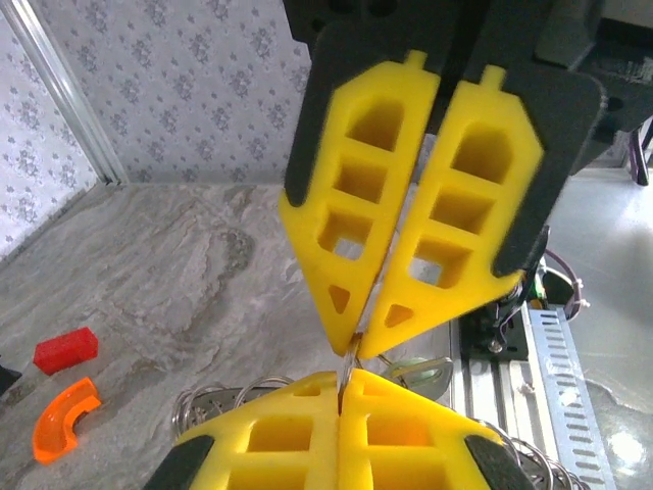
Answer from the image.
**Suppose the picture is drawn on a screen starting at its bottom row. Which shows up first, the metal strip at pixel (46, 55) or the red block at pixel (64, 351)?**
the red block

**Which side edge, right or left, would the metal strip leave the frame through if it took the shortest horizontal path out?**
left

